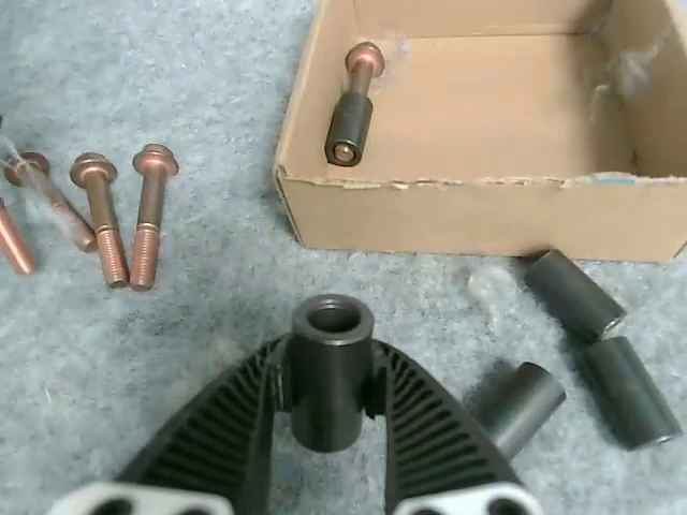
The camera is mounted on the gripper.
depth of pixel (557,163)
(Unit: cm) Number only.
23.0
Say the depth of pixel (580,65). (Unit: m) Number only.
0.265
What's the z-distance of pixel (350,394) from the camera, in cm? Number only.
11.3
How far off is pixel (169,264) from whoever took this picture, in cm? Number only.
22.0
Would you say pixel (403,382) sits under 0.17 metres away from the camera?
yes
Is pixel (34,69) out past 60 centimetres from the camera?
no
